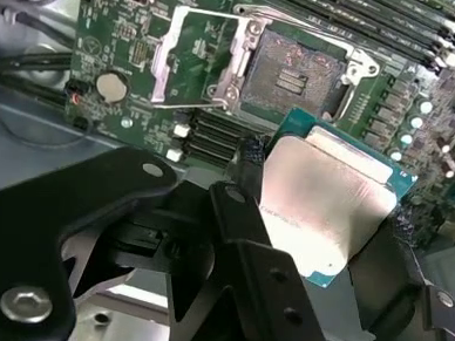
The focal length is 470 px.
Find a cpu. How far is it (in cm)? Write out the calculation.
Pixel: (321, 212)
Edges: (265, 161), (371, 236)
Apparent size = sqrt((371 - 265)**2 + (236 - 161)**2) = 130 px
Actual size ~ 4.3 cm
Depth = focal length * actual size / apparent size = 470 * 4.3 / 130 = 15.5 cm
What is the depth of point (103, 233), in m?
0.099
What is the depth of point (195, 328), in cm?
9.5
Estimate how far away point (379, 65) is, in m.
0.311
